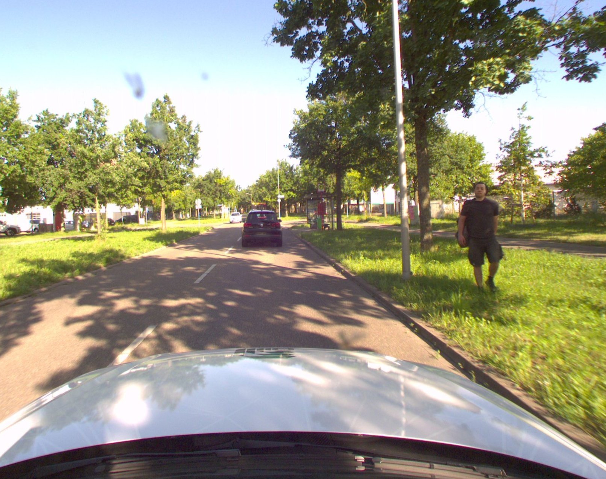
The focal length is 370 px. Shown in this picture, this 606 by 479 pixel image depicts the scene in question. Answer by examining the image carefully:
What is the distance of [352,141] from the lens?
20511 mm

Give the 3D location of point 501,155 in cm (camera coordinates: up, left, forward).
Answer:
(398, -918, 1822)

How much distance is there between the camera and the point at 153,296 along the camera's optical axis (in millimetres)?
6747

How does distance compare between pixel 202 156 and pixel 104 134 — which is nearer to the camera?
pixel 104 134

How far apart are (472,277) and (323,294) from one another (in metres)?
2.48

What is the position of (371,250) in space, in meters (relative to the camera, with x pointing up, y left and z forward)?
(-0.31, -2.07, 11.97)

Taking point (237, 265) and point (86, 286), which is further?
point (237, 265)

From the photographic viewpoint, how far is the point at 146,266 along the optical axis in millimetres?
11164

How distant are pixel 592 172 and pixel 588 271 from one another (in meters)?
14.2

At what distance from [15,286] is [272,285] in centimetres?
587

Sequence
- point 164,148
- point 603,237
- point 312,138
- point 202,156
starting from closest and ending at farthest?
point 603,237
point 312,138
point 164,148
point 202,156

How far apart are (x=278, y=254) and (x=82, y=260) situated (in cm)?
663

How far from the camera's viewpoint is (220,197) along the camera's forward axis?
214 ft

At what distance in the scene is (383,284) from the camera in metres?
6.89

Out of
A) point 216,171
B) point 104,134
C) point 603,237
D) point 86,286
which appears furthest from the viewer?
point 216,171

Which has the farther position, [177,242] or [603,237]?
[177,242]

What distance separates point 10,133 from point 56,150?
9987 millimetres

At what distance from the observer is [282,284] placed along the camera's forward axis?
775 cm

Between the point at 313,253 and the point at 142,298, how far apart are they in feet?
25.8

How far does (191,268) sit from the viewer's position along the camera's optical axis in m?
10.1

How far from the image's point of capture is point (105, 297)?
265 inches

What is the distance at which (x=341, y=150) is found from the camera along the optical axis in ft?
76.3

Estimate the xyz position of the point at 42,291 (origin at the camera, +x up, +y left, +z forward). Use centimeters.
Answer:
(-117, 593, 773)
